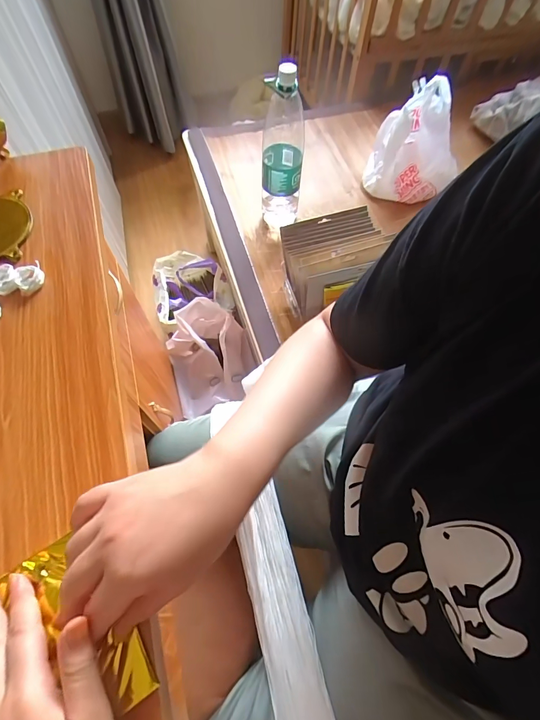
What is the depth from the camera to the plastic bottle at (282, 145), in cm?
77.6
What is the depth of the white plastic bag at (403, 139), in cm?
86.9
